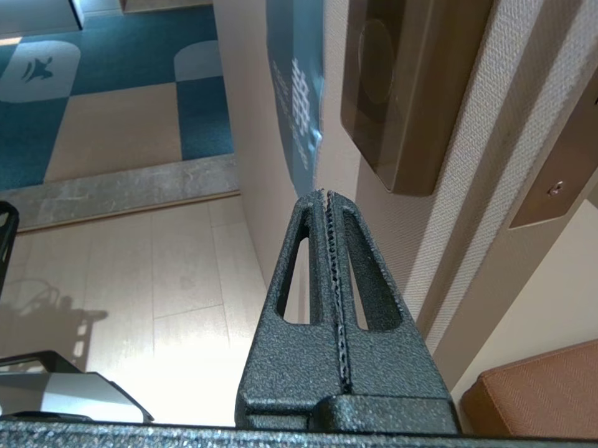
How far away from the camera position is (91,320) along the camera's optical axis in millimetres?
1108

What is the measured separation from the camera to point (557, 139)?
14.1 centimetres

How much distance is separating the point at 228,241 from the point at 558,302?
0.894 metres

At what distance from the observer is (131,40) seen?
2.405m

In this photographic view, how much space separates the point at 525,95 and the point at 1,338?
1.358 meters

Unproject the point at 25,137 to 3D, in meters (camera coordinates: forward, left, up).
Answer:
(1.738, 1.212, 0.385)

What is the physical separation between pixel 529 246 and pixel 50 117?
2.150 metres

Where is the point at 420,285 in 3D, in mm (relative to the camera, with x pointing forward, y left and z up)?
(230, -69, -35)

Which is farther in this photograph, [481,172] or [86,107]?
[86,107]

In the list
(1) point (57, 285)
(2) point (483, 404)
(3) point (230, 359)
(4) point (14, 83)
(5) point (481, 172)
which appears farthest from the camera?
(4) point (14, 83)

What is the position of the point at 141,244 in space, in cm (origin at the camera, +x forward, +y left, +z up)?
(128.3, 50.9, -6.5)

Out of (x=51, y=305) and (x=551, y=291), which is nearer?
(x=551, y=291)

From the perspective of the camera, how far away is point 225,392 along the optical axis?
0.953m

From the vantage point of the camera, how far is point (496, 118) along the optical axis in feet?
0.473

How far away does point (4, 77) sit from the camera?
215.6 centimetres

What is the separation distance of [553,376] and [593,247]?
1.139ft

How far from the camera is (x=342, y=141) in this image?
0.299m

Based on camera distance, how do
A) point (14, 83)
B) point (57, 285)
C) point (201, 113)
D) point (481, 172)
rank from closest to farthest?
point (481, 172)
point (57, 285)
point (201, 113)
point (14, 83)

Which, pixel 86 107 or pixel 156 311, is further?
pixel 86 107

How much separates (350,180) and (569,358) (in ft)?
1.223

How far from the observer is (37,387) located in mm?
730

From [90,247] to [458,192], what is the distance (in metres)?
1.342

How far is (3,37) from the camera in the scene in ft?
8.135
